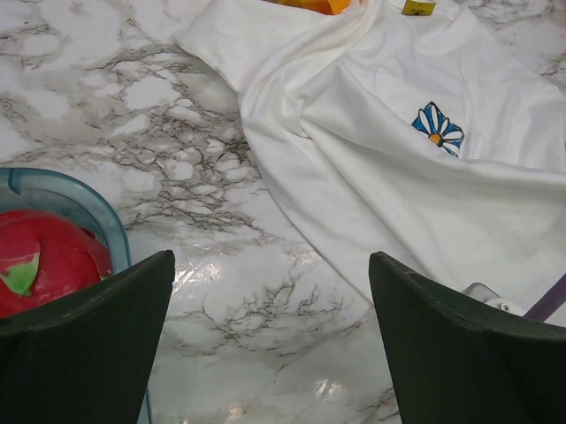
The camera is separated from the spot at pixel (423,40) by 0.463 meters.
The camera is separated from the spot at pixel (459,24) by 0.484 meters.
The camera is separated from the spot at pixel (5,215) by 0.260 meters.
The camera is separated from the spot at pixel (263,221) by 0.371 meters.
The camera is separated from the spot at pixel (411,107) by 0.423 meters.
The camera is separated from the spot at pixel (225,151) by 0.382 meters.
